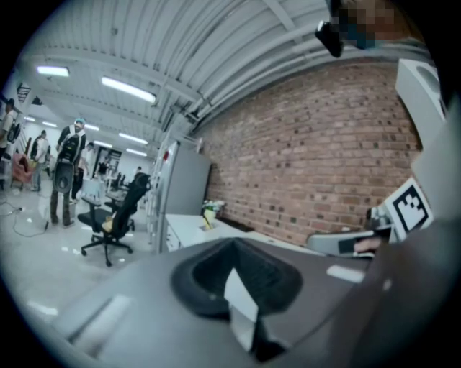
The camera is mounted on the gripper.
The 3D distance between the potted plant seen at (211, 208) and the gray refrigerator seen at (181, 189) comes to 449 millimeters.
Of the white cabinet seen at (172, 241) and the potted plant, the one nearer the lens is the white cabinet.
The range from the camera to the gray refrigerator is 1206 millimeters.
